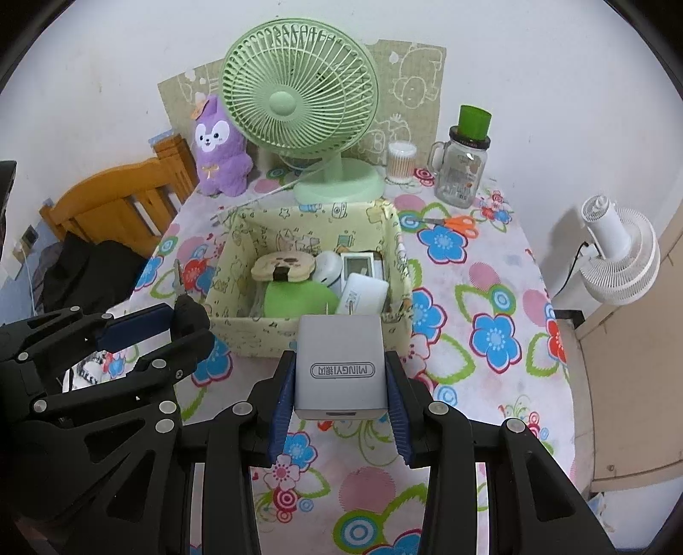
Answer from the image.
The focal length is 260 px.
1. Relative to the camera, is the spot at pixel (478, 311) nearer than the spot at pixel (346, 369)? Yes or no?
no
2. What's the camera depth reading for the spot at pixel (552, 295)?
0.595 metres
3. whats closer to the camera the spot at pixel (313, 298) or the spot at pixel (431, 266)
the spot at pixel (313, 298)
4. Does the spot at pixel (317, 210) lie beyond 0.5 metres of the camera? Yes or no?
no
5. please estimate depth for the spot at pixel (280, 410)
0.080 metres
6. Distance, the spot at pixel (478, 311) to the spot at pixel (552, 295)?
0.532 metres
